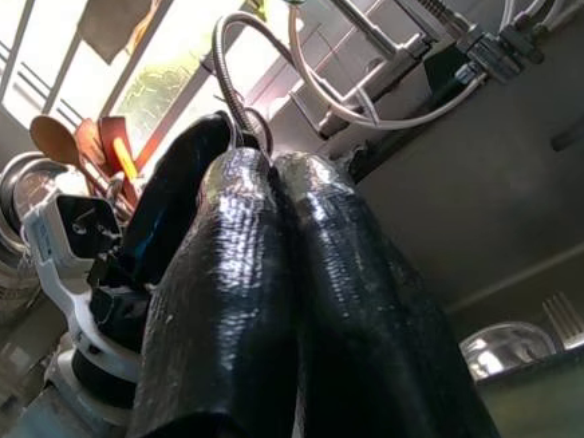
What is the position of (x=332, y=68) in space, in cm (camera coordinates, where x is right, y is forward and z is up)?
(5.2, 67.2, 19.2)

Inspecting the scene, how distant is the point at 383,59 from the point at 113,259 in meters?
0.469

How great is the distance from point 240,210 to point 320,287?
15 millimetres

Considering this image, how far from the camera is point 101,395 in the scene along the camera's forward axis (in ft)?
0.878

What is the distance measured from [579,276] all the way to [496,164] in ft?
0.490

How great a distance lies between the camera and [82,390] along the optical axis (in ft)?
0.876

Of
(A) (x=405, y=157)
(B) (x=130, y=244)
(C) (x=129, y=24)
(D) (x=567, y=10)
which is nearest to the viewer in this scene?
(B) (x=130, y=244)

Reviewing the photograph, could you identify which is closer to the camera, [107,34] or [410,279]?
[410,279]

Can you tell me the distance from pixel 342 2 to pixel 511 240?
1.119 ft

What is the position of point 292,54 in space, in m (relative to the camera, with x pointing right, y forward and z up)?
(0.001, 0.646, 0.204)

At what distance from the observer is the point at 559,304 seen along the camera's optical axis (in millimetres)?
599

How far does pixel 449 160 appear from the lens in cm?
61.8

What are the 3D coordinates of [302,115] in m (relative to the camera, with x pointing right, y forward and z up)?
(0.014, 0.723, 0.142)

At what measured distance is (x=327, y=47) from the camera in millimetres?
664

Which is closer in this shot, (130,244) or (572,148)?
(130,244)

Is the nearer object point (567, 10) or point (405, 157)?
point (567, 10)

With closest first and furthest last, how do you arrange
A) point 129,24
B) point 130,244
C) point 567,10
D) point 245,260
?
point 245,260 < point 130,244 < point 567,10 < point 129,24

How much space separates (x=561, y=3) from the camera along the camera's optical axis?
1.350 ft

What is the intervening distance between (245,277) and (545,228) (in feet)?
2.079

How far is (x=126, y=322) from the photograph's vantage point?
0.805 ft

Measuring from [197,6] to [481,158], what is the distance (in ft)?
1.528

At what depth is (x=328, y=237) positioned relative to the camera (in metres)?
0.067

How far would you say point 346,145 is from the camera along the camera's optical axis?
0.698 meters
